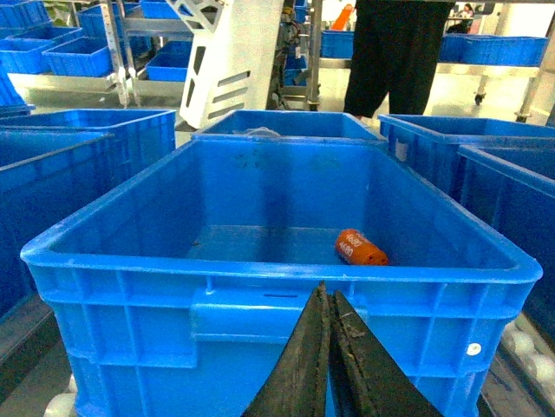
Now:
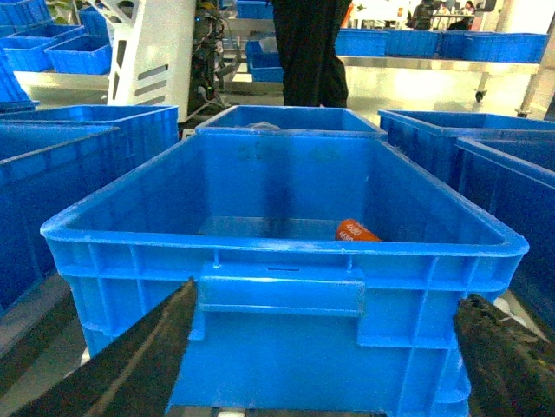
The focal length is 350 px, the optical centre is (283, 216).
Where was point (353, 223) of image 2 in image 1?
[353, 234]
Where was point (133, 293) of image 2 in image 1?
[121, 319]
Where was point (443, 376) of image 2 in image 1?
[450, 405]
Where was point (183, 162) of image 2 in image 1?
[178, 170]
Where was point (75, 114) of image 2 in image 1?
[70, 118]
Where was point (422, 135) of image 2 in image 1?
[423, 141]
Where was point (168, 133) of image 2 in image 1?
[166, 138]
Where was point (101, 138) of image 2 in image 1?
[95, 145]
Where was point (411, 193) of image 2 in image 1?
[413, 205]
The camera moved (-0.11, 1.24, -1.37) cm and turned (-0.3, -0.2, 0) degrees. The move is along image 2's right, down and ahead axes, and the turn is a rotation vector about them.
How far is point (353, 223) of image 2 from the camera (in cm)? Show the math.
Match in image 1: (353, 234)
Lens distortion: small
Corrected for the turn = (353, 234) rotated by (0.3, 0.2, 0) degrees = (354, 232)
Shift in y = 232 - 223 = 9 px, too small to triangulate
Depth by eye ≈ 53.6 cm
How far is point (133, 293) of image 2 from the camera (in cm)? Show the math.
Match in image 1: (121, 319)
Lens distortion: small
Corrected for the turn = (121, 319) rotated by (0.3, 0.2, 0) degrees = (123, 317)
Shift in y = 317 - 293 = 24 px
Pixels from centre = 317 - 216 = 101 px
Depth = (focal length × move down - pixels from centre × move ahead) / shift = (350 × 1.24 - 101 × (-1.37)) / 24 = (434 - (-138.37)) / 24 = 572.37 / 24 = 23.8 cm
